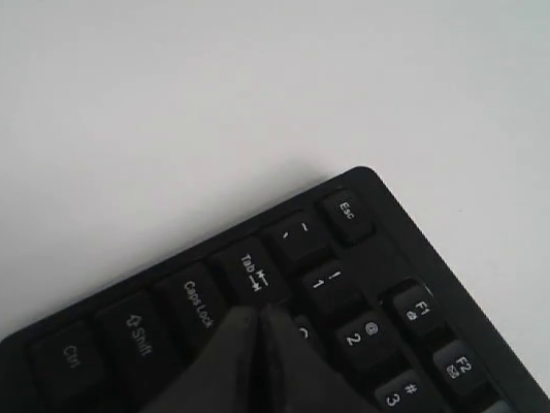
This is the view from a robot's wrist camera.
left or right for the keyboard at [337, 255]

right

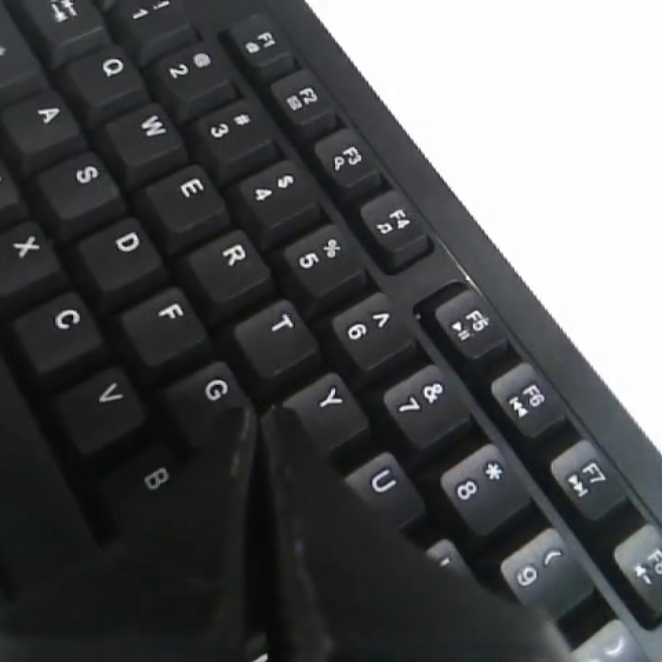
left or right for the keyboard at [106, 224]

left

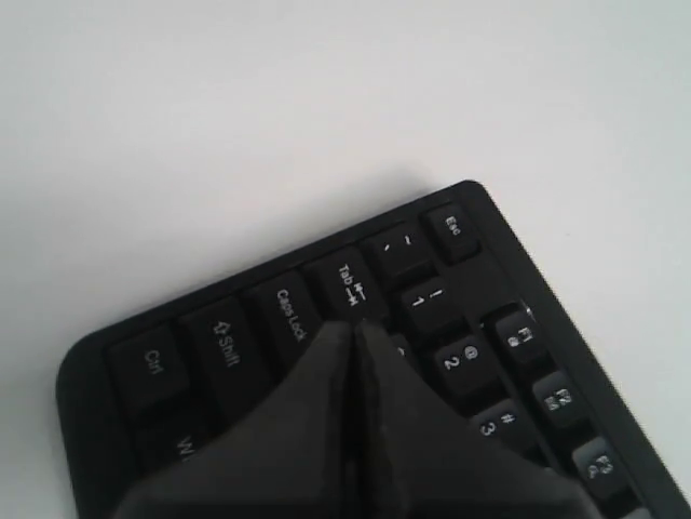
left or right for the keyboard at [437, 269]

right

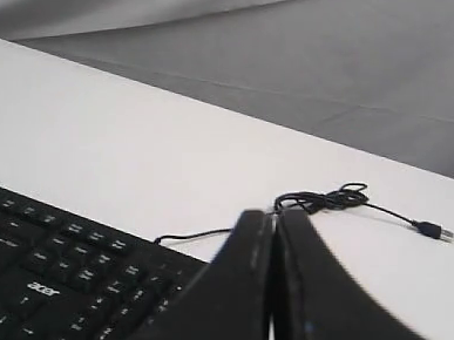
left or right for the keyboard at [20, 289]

left

